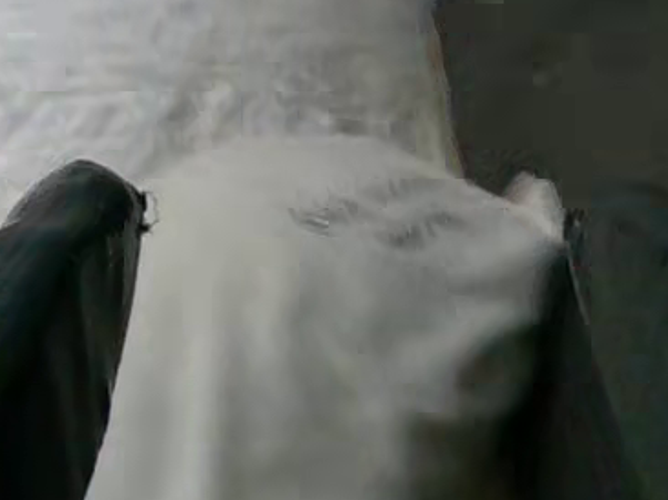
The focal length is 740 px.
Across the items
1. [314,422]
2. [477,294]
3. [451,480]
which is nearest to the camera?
[314,422]

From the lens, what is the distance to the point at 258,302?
400mm

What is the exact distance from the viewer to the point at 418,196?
1.740 feet

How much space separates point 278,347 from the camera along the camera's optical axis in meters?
0.38

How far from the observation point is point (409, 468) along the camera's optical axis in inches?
14.82

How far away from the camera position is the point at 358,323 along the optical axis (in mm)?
407

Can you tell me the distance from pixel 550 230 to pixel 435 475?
0.23m

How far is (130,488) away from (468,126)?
0.68 m

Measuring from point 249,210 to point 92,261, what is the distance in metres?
0.40

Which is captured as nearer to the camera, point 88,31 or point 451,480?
point 451,480

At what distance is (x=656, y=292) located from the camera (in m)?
0.08

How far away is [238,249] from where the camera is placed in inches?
17.19

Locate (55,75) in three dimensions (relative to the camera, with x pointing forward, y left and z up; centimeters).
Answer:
(84.3, 32.8, 20.4)

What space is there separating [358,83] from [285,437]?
0.74 meters

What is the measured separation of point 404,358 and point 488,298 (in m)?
0.10

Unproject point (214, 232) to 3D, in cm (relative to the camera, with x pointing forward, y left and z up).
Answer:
(45.1, 7.3, 1.1)

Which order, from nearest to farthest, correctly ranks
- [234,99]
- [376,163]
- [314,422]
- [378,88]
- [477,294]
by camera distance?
[314,422], [477,294], [376,163], [234,99], [378,88]

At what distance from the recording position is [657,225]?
8.5 centimetres

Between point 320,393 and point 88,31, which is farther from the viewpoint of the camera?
point 88,31

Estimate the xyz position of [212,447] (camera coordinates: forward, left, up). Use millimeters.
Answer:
(328, 53, -85)

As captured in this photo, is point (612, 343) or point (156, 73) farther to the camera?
point (156, 73)

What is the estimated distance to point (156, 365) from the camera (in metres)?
0.35

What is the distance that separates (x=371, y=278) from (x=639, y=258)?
1.149 ft
